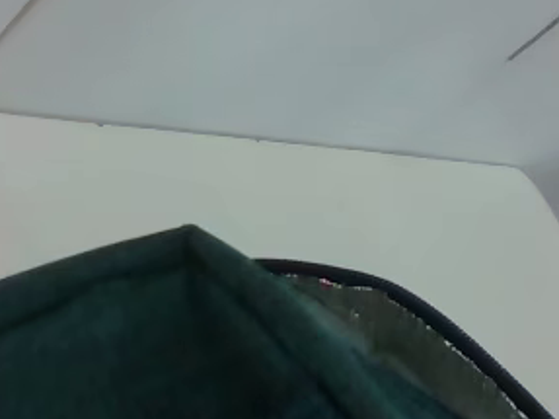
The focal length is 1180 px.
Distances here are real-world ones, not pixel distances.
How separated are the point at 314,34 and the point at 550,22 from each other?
188 mm

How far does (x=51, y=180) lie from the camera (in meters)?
0.543

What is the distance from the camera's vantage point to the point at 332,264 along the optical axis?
683 millimetres

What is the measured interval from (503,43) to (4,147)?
1.081 feet

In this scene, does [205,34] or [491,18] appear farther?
[491,18]

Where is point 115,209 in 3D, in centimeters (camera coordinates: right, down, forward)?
(-7.8, 0.0, 56.6)

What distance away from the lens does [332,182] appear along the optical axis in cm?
73.6

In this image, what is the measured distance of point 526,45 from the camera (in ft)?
2.439

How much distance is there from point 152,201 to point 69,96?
7.0 cm

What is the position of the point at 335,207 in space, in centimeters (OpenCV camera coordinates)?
(3.4, -0.1, 72.3)

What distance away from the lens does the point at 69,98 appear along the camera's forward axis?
559mm

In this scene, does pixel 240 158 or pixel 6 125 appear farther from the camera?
pixel 240 158

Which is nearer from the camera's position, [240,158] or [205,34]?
[205,34]

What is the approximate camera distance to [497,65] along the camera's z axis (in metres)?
0.753

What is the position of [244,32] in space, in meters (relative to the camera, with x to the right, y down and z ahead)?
(-0.017, -0.086, 0.575)

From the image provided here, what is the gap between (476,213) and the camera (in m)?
0.864

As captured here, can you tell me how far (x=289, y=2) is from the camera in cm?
56.9

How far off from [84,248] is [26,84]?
0.078 meters

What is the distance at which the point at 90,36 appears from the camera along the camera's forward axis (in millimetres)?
520

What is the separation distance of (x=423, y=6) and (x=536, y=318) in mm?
293

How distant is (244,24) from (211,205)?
0.106 metres
